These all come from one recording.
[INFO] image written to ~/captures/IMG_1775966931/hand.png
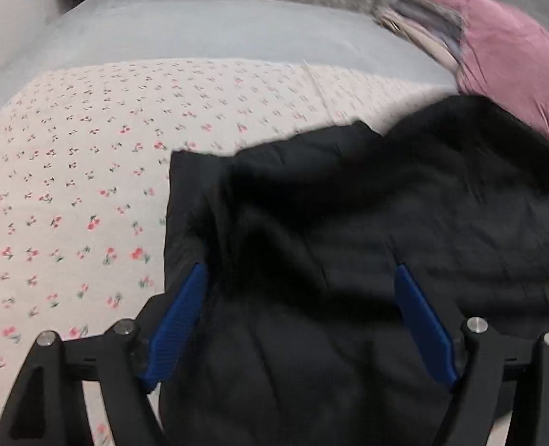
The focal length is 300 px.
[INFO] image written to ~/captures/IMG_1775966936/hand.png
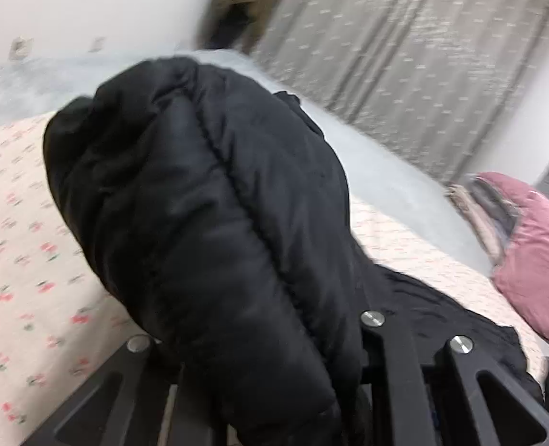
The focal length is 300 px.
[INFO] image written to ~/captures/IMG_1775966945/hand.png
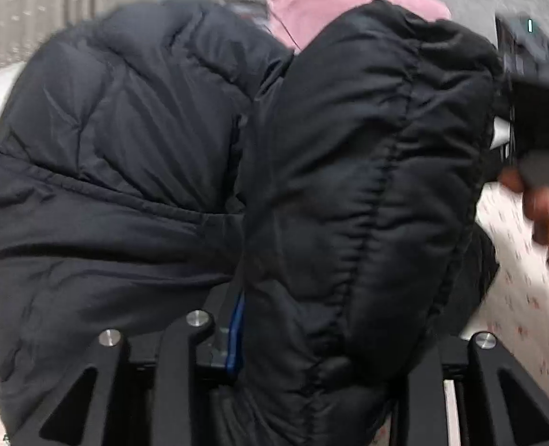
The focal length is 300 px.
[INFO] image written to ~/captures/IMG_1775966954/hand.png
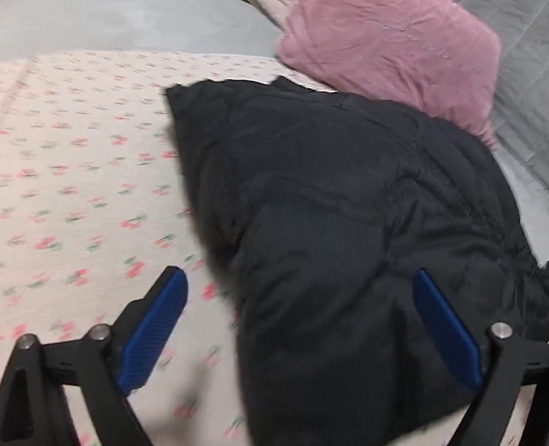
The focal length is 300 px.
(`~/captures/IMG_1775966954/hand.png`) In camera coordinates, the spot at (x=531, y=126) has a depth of 637 millimeters.
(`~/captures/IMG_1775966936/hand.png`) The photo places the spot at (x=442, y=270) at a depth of 560 millimeters.
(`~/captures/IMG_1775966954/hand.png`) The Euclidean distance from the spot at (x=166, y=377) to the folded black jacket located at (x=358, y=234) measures 151 millimeters.
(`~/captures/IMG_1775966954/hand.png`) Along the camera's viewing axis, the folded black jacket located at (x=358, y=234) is 164 millimeters out.
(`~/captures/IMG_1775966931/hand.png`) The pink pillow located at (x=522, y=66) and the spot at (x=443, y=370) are 843 millimeters apart.
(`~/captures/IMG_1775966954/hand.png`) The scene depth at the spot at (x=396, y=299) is 143 millimeters.
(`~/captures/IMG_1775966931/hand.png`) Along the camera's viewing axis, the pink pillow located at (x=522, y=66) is 479 millimeters out.
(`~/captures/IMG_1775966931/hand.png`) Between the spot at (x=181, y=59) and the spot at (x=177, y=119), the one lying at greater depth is the spot at (x=181, y=59).
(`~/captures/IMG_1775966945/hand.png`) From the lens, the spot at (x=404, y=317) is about 59 millimeters away.
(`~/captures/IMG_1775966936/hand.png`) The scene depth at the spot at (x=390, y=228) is 592 millimeters.
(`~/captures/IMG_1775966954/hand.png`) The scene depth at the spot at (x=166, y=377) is 164 millimeters.
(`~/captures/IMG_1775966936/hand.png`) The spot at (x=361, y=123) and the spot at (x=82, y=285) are 2338 millimeters apart.
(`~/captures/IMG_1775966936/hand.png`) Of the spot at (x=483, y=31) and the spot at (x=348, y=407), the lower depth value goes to the spot at (x=348, y=407).
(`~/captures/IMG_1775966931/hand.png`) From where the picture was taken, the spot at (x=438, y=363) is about 68 millimeters away.
